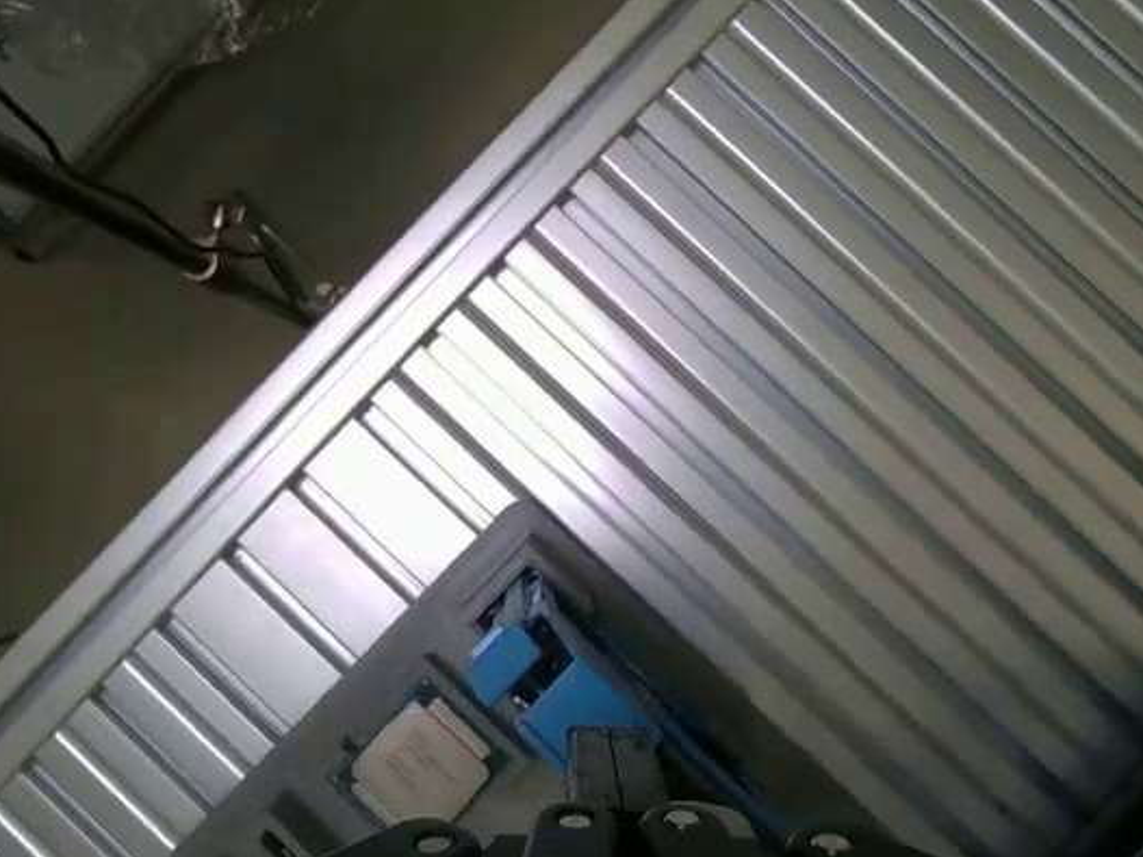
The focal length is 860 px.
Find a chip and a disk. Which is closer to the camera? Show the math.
Chip: pixel (415, 762), depth ≈ 31.9 cm
Disk: pixel (525, 669), depth ≈ 18.3 cm
Compare the depths: 18.3 < 31.9
Closer to the camera: disk
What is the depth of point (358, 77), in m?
1.182
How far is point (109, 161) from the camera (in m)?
1.185
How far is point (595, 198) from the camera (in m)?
0.354
